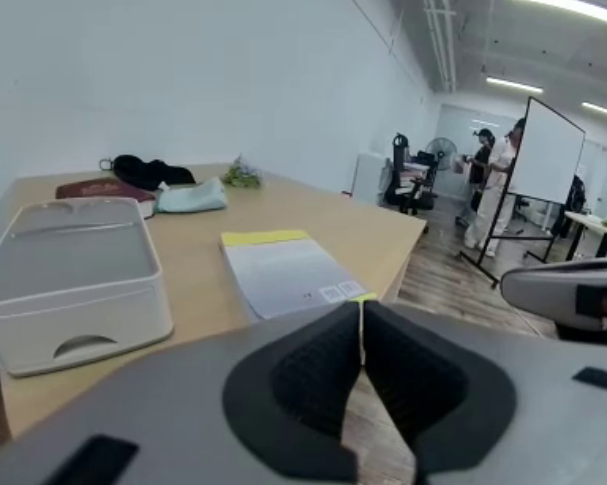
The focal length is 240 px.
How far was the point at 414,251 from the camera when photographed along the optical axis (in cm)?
225.3

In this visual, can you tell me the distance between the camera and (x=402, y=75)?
2533mm

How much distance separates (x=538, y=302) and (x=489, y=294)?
2.09 m

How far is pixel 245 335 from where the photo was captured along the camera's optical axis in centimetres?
8.9

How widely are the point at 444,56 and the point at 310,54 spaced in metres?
3.15

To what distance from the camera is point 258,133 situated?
128.5 centimetres

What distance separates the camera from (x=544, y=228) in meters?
3.34

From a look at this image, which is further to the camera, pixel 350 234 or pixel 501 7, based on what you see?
pixel 501 7

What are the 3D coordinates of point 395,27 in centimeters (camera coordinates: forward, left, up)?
(191.8, -99.2, 250.6)

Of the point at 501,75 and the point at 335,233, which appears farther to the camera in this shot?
the point at 501,75

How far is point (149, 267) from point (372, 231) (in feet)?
1.77

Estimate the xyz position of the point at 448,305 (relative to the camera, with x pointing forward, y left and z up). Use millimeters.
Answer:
(1529, -1004, -500)

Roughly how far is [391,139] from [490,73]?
352.2cm

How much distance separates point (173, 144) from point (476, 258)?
9.149ft

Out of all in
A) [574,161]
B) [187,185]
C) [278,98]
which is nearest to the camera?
[187,185]

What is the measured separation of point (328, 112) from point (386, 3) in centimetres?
155.3

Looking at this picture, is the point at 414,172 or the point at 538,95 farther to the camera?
the point at 538,95

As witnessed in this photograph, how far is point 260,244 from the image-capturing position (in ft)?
1.57

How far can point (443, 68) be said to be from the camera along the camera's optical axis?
3.10 m

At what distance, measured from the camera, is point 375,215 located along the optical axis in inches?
31.02

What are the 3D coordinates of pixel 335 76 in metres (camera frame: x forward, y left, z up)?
(1.567, -0.211, 1.296)

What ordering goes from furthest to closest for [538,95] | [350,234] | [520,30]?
1. [538,95]
2. [520,30]
3. [350,234]

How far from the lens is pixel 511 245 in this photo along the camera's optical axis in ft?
8.37
